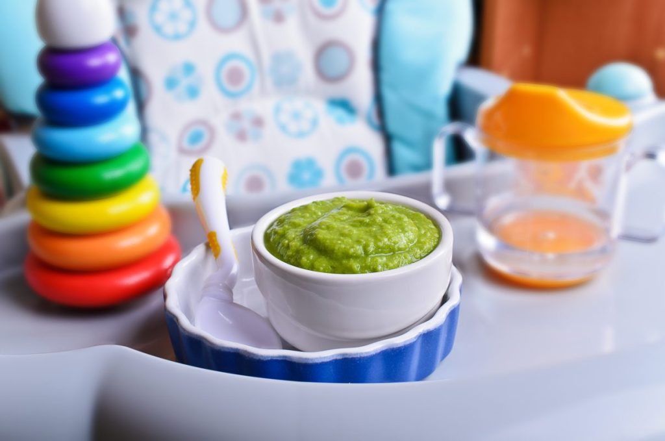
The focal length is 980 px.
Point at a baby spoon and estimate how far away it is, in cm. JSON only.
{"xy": [226, 263], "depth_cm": 44.9}
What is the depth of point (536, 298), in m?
0.573
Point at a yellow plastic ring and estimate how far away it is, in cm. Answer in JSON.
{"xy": [95, 210], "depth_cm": 55.0}
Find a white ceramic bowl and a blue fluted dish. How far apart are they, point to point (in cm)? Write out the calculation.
White ceramic bowl: at (349, 293), depth ~ 40.7 cm
Blue fluted dish: at (296, 362), depth ~ 41.2 cm
Difference in the image plane ~ 3.7 cm
Depth difference = 41.2 - 40.7 = 0.5 cm
Straight-line distance = sqrt(difference in the image plane**2 + depth difference**2) = sqrt(3.7**2 + 0.5**2) = 3.7 cm
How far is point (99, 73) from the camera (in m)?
0.538
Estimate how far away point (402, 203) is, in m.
0.436
